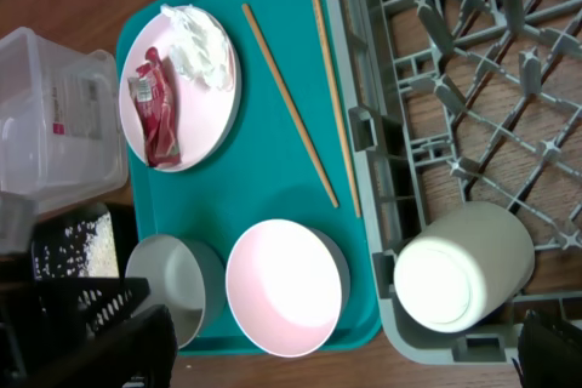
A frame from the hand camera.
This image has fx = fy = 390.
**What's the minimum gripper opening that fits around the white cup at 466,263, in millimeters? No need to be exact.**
58 millimetres

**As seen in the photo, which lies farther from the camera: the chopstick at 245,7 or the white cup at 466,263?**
the chopstick

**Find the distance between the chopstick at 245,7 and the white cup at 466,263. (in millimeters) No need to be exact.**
356 millimetres

